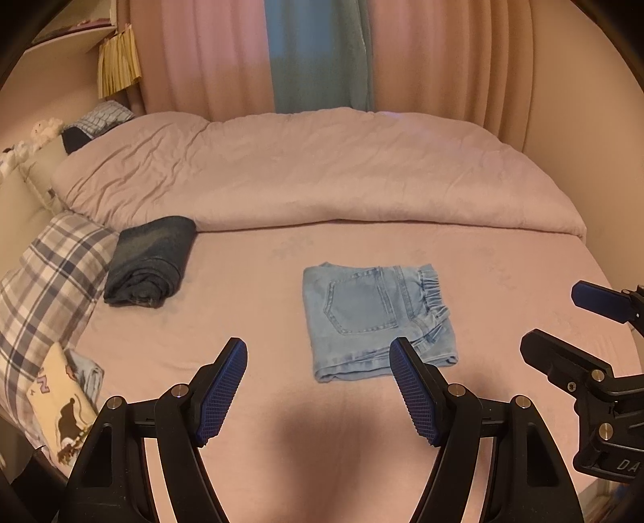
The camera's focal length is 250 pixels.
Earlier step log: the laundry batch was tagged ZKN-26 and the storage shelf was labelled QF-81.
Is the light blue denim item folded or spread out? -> Folded
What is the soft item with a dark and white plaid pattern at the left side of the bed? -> It is a pillow or cushion with a plaid cover.
How much distance separates the camera from the spot at (x=246, y=120)? Use a full sentence. -> The depth of the spot at (x=246, y=120) is 84.0 centimetres.
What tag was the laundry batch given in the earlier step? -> The laundry batch was tagged ZKN-26.
Tell me whether the folded dark blue garment @ (x=151, y=262) is closer to the camera than the pink duvet @ (x=314, y=173). Reply YES or NO. -> YES.
The folded dark blue garment @ (x=151, y=262) to the pink bed sheet @ (x=250, y=322), how far? Use a full sentence. -> As the crow flies, the folded dark blue garment @ (x=151, y=262) to the pink bed sheet @ (x=250, y=322) is 20.6 centimetres.
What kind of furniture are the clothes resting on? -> They are resting on a bed with pink bedding.
